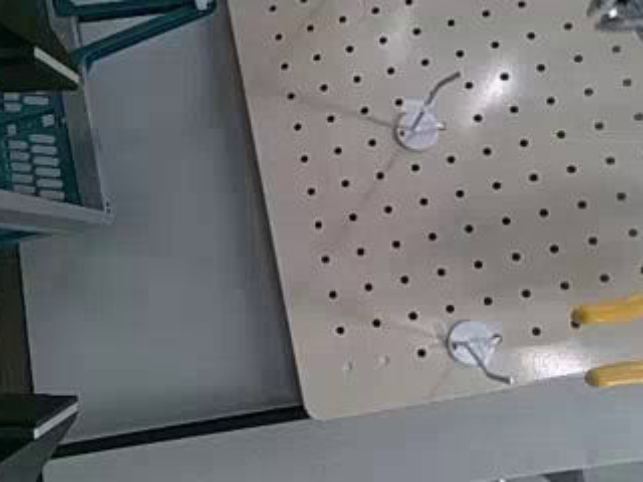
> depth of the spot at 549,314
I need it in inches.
I'd estimate 13.4 inches.
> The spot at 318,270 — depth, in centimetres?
35.6 centimetres.
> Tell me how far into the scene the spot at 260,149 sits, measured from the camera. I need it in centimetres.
It's about 37.1 centimetres away.
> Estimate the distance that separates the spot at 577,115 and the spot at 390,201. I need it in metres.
It comes to 0.161 metres.
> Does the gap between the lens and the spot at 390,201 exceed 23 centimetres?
yes
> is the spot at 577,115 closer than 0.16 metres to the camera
no
